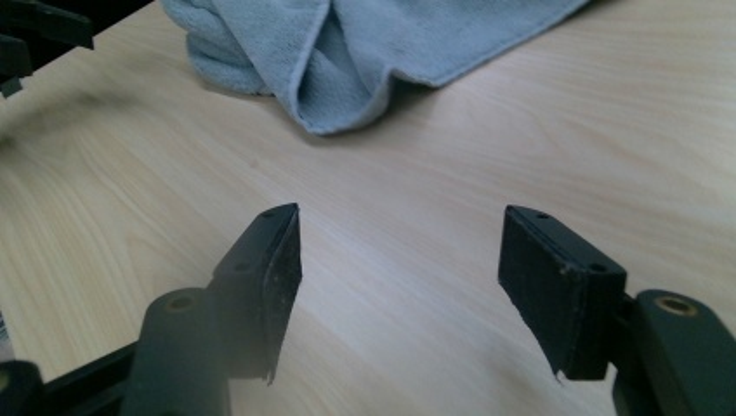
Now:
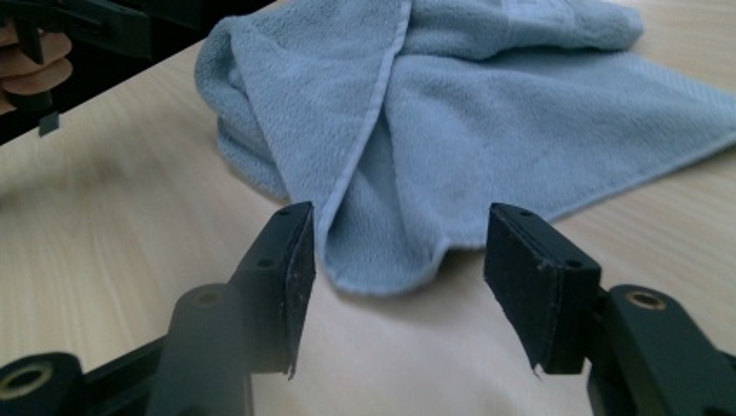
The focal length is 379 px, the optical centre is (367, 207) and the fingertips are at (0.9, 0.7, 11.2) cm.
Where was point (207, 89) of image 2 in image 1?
[174, 8]
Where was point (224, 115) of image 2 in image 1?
[193, 28]
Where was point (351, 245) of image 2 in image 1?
[317, 105]
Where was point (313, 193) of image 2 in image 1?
[281, 65]
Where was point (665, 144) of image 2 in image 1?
[554, 1]
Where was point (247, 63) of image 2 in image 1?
out of view
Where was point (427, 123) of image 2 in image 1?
[370, 6]
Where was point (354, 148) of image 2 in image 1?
[311, 29]
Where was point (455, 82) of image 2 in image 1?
out of view
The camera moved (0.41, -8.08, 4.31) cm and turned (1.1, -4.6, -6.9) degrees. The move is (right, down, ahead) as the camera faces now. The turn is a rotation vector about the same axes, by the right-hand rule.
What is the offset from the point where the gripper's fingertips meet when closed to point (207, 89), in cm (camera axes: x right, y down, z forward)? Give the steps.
Same point in image 1: (174, 8)
Lens distortion: small
Without the rotation = (174, 8) rotated by (-1.1, 4.6, 6.9) degrees = (236, 5)
Disparity in y = 5 - 89 = -84 px
Pixels from centre = 5 - 207 = -202 px
Depth = (focal length * move down - pixels from centre * move ahead) / disparity = (379 * (-8.08) - (-202) * 4.31) / (-84) = (-3062.32 - (-870.62)) / (-84) = -2191.7 / (-84) = 26.1 cm
Right of the camera = (x - centre x) * depth / focal length = (207 - 367) * 26.1 / 379 = -11.0 cm
Down from the camera = (y - centre y) * depth / focal length = (89 - 207) * 26.1 / 379 = -8.1 cm
From the fingertips = (right, down, depth) - fingertips = (-11.0, -8.1, 26.1) - (0.9, 0.7, 11.2) = (-11.9, -8.8, 14.9) cm
Is that point where the fingertips would close? no
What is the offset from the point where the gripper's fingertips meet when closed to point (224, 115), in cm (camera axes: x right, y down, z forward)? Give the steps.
Same point in image 1: (193, 28)
Lens distortion: small
Without the rotation = (193, 28) rotated by (-1.1, 4.6, 6.9) degrees = (251, 25)
Disparity in y = 25 - 115 = -90 px
Pixels from centre = 25 - 207 = -182 px
Depth = (focal length * move down - pixels from centre * move ahead) / disparity = (379 * (-8.08) - (-182) * 4.31) / (-90) = (-3062.32 - (-784.42)) / (-90) = -2277.9 / (-90) = 25.3 cm
Right of the camera = (x - centre x) * depth / focal length = (224 - 367) * 25.3 / 379 = -9.5 cm
Down from the camera = (y - centre y) * depth / focal length = (115 - 207) * 25.3 / 379 = -6.1 cm
From the fingertips = (right, down, depth) - fingertips = (-9.5, -6.1, 25.3) - (0.9, 0.7, 11.2) = (-10.4, -6.8, 14.1) cm
Is that point where the fingertips would close? no
